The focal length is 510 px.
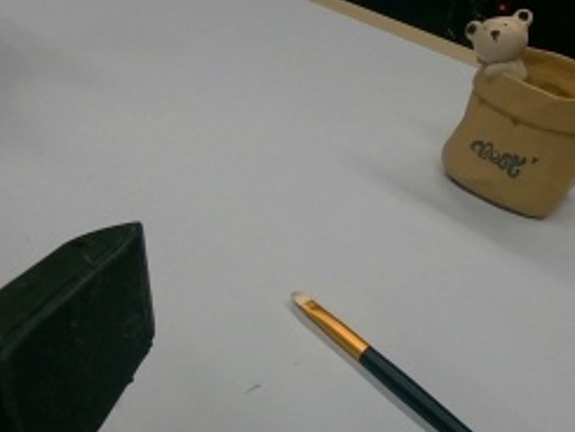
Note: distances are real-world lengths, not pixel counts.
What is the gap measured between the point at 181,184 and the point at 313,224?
0.265 feet

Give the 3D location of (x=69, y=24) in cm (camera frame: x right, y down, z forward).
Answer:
(-19.6, -17.5, 48.9)

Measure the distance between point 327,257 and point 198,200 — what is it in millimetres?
81

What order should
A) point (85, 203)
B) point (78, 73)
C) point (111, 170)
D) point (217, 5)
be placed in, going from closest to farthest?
point (85, 203)
point (111, 170)
point (78, 73)
point (217, 5)

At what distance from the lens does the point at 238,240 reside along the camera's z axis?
0.26m

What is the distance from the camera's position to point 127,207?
0.922 ft

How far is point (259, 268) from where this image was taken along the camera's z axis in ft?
0.81

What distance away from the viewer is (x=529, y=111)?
0.825ft

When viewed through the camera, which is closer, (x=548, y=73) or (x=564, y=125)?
(x=564, y=125)

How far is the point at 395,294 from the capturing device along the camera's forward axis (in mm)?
236

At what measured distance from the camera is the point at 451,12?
178.6cm

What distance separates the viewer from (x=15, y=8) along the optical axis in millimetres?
511

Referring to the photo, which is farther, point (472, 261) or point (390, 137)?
point (390, 137)

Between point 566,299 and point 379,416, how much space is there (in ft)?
0.39

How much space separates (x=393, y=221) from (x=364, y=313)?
0.232ft

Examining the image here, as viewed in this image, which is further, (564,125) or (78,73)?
(78,73)

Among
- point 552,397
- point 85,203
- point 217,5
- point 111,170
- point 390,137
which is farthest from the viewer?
point 217,5

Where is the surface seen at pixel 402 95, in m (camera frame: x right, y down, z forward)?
(0.096, -0.101, 0.415)

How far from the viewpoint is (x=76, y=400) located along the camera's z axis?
7.1cm

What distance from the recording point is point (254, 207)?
28.5 centimetres

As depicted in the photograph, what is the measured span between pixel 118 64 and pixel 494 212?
313 mm

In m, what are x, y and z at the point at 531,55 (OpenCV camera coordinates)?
(0.148, -0.097, 0.291)

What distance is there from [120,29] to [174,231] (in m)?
0.30
